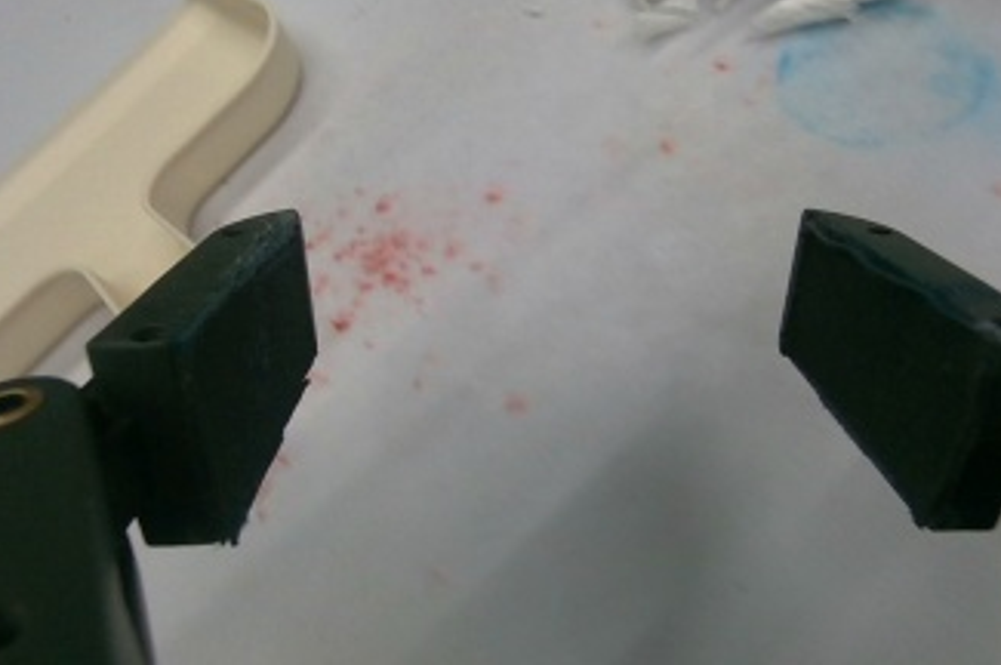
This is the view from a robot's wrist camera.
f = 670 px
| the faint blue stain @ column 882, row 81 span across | 4.4 centimetres |
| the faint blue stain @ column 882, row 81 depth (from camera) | 15.9 centimetres |
